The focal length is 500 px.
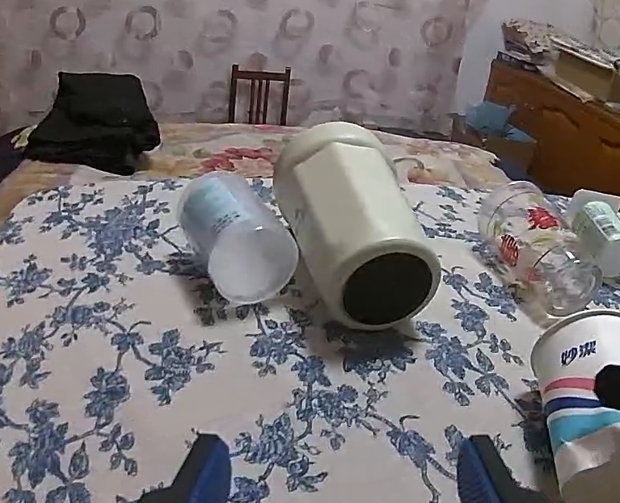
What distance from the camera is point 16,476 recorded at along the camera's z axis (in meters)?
0.177

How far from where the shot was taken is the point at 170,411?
224 mm

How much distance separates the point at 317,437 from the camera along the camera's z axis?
0.724ft

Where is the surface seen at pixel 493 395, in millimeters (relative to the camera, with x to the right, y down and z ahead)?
(102, 79, 255)

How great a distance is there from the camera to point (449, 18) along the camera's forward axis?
6.606 ft

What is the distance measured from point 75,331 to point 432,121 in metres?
2.219

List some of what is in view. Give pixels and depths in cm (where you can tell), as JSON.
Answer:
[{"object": "clear plastic cup", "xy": [238, 237]}, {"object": "printed glass", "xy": [537, 246]}, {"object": "cream tumbler", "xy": [356, 233], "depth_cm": 26.3}, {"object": "mint-green bottle", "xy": [603, 227], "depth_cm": 38.1}]

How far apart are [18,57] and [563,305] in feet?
7.161

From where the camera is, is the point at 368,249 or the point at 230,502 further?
the point at 368,249

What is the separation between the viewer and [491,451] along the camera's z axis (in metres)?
0.100

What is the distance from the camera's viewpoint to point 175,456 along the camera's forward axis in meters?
0.202

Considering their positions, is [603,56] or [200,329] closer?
[200,329]

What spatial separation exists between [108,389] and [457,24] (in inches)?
88.55

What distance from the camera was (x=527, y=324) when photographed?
0.314 metres

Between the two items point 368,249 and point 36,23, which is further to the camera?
point 36,23

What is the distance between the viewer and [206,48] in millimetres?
1931

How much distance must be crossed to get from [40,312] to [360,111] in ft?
6.833

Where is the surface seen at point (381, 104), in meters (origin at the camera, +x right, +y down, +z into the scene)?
(0.314, -0.680, 2.197)
